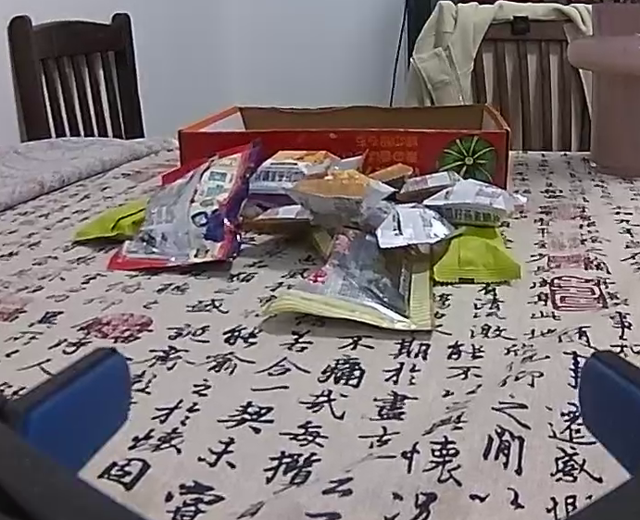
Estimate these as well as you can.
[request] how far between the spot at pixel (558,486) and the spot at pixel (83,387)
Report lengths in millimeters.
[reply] Approx. 188 mm.
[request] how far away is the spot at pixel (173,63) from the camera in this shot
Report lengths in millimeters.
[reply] Approx. 1757 mm.
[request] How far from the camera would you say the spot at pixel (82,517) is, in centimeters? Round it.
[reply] Approx. 6 cm.
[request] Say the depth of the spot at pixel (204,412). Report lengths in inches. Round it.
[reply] Approx. 12 in.
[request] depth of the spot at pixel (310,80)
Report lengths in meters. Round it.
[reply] Approx. 2.14 m.
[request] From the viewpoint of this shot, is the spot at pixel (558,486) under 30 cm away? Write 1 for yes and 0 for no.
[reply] 1
